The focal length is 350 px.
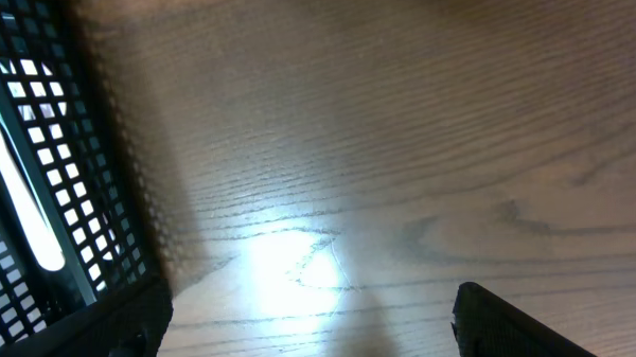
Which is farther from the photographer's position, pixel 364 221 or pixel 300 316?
pixel 300 316

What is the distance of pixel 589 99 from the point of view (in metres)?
0.231

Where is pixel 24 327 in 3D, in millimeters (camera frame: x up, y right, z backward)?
(-116, -227, -258)

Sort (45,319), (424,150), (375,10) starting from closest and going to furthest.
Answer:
1. (375,10)
2. (424,150)
3. (45,319)

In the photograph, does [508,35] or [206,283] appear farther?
[206,283]

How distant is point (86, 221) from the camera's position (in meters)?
0.203

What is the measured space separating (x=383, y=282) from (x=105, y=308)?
233 mm

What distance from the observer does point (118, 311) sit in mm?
74

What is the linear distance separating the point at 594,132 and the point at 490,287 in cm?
13.4

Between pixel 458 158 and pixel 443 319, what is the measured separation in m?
0.136

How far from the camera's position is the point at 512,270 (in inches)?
10.58

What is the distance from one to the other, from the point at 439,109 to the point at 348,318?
181 mm

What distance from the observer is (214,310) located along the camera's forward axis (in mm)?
291

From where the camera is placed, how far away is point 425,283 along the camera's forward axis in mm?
275

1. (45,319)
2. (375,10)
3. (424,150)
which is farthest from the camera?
(45,319)

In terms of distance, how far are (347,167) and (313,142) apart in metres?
0.031

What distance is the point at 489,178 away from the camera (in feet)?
0.818

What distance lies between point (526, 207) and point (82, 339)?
27.5cm

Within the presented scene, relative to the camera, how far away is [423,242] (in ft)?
0.870

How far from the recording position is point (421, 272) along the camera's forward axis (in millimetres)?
272

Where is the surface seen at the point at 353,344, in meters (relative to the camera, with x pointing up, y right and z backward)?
(-0.143, 0.030, -0.295)

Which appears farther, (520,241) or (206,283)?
(206,283)

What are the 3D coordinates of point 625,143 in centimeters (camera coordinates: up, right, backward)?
(2.4, 21.0, -23.8)
